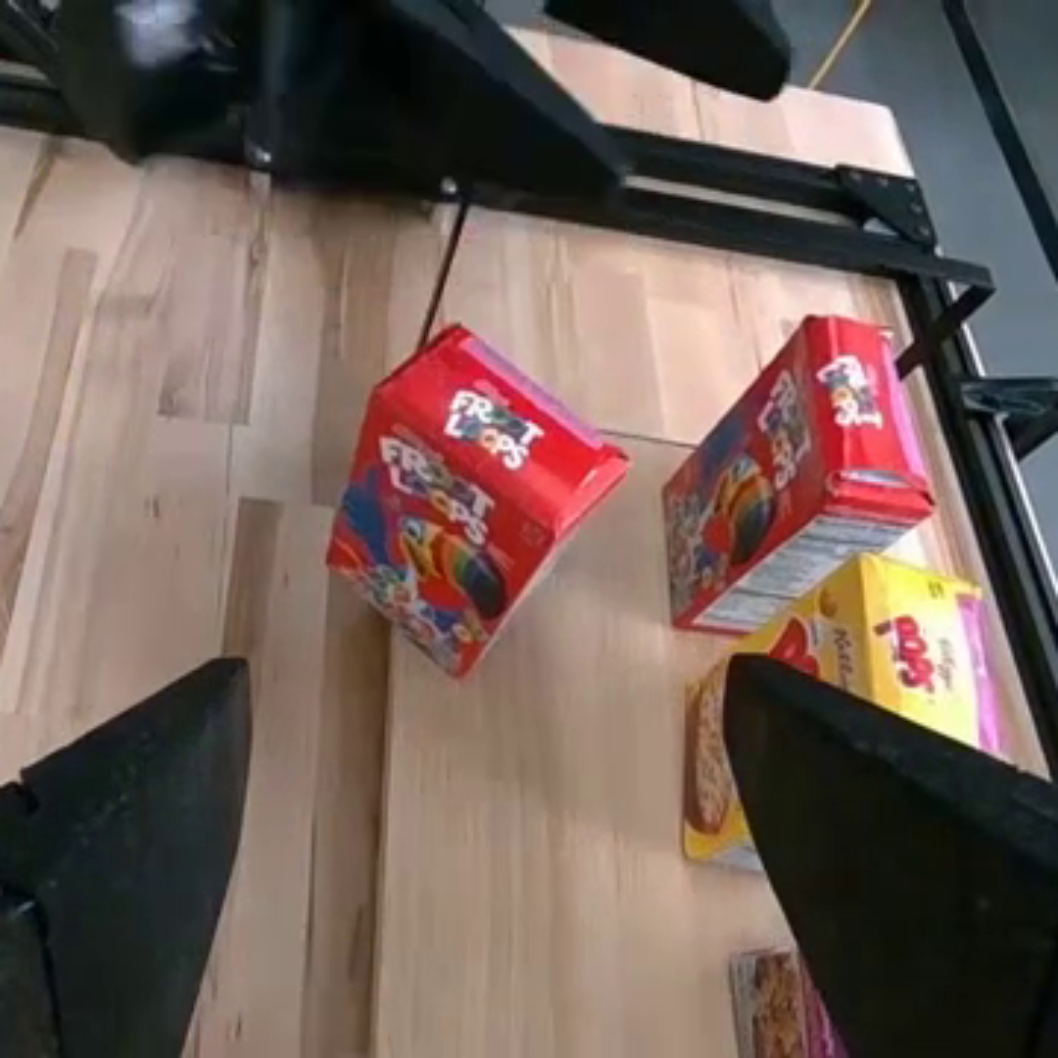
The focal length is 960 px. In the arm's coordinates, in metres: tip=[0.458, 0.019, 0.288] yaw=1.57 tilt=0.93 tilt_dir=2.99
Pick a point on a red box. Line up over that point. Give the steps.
Red box: pixel (486, 471)
Where the gripper would land: (285, 989)
Gap right in the image ≈ 0.035 m
Gap up in the image ≈ 0.121 m
Image right, in the arm's axes = (cos(yaw), sin(yaw)) = (cos(1.57), sin(1.57)) = (0.001, 1.000)
Image up, in the arm's axes = (-sin(yaw), cos(yaw)) = (-1.000, 0.001)
Move = gap right · image right + gap up · image up = 0.035 · (0.001, 1.000) + 0.121 · (-1.000, 0.001) = (-0.121, 0.035) m
New position = tip + move = (0.458, 0.019) + (-0.121, 0.035) = (0.337, 0.054) m
Length of the move = √((-0.121)² + 0.035²) = 0.126 m
Lined up already (within 0.02 m)? 0.126 ≥ 0.02, so no
